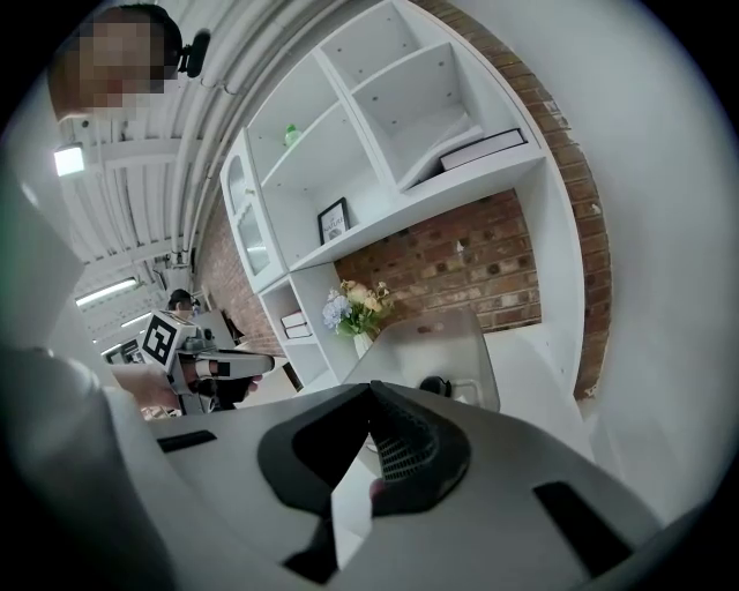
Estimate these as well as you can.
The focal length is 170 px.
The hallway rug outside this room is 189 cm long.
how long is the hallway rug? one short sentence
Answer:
The hallway rug is 189 cm long.
Say the depth of the box seen at (445, 345). I need it in m. Number only.
Answer:
0.479
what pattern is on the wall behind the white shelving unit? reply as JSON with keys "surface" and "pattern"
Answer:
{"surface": "wall", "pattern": "brick"}
I need to know: is pixel (280, 372) over 3 m from the camera? Write 1 for yes and 0 for no.
Answer:
0
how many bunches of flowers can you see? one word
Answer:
One
How far off is pixel (433, 204) from whoever took this picture, in m? Number only.
Answer:
0.355
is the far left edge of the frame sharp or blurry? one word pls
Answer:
Blurry
